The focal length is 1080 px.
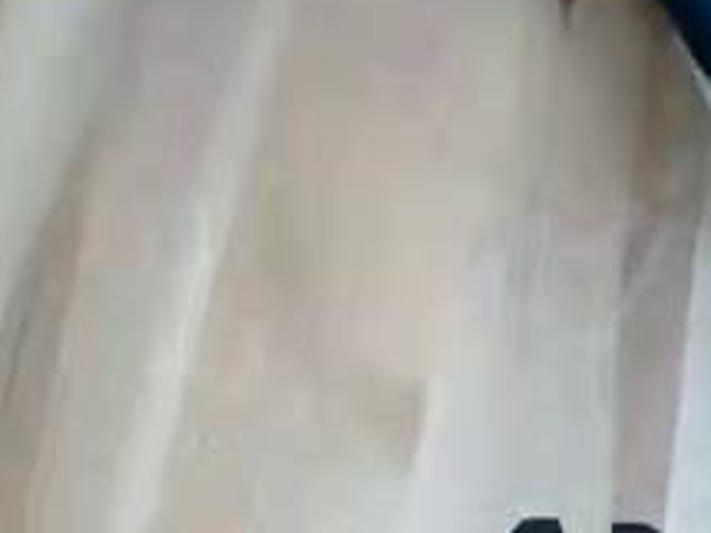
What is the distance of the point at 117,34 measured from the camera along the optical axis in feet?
0.753

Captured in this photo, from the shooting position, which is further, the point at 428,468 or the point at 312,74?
the point at 312,74

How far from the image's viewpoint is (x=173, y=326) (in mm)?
201

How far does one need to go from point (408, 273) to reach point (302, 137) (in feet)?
0.117

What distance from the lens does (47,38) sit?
0.760 ft

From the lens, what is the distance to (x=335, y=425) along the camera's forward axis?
0.188m

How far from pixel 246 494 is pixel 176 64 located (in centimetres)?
8.9

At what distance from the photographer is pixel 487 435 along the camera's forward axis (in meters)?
0.182

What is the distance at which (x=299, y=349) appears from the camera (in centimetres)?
19.5

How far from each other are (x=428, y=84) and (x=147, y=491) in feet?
0.305

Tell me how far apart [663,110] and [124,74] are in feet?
0.348

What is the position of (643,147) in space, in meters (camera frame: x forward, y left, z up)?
(0.200, -0.054, 0.022)

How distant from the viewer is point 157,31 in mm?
228

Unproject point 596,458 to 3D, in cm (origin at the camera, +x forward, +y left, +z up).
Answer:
(17.7, -4.1, -3.3)

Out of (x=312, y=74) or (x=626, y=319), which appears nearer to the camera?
(x=626, y=319)

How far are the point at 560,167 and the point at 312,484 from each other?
0.074 meters

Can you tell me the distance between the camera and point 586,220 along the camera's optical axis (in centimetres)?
19.6

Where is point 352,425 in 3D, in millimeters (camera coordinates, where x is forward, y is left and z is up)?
(187, 0, -28)

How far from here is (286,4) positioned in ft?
0.742

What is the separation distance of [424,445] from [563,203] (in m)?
0.052
